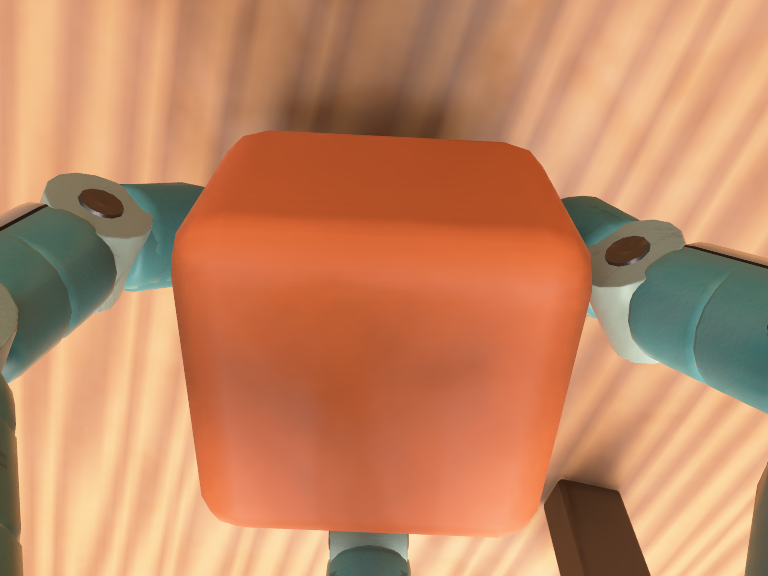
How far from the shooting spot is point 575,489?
22.7cm

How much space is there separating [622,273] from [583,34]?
81 mm

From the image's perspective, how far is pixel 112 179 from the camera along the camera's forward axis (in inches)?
6.76

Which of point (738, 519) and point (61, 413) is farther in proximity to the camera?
point (738, 519)

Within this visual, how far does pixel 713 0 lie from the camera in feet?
0.485

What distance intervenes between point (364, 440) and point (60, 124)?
0.393ft

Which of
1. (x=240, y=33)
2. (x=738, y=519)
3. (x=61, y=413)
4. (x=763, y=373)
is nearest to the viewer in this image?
(x=763, y=373)

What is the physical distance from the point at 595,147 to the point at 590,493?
124 millimetres

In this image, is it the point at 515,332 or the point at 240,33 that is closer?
the point at 515,332

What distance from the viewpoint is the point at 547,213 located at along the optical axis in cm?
9.4

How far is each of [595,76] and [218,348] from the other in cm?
11.5

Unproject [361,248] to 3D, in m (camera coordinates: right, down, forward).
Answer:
(-0.003, -0.005, 0.086)

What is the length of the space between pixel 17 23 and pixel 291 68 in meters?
0.063

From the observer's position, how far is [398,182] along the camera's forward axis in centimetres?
10.0

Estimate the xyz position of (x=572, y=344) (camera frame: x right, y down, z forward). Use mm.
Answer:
(27, 8, 93)

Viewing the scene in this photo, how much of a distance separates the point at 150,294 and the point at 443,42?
0.354ft

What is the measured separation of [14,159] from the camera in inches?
6.66

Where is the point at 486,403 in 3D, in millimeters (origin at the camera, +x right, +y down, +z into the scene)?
(15, 17, 96)

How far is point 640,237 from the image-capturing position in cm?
9.9

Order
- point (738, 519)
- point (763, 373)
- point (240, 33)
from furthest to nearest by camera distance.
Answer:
point (738, 519), point (240, 33), point (763, 373)

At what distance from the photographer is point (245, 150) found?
110mm

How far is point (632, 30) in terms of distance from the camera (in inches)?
5.96

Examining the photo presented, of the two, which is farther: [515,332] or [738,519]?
[738,519]
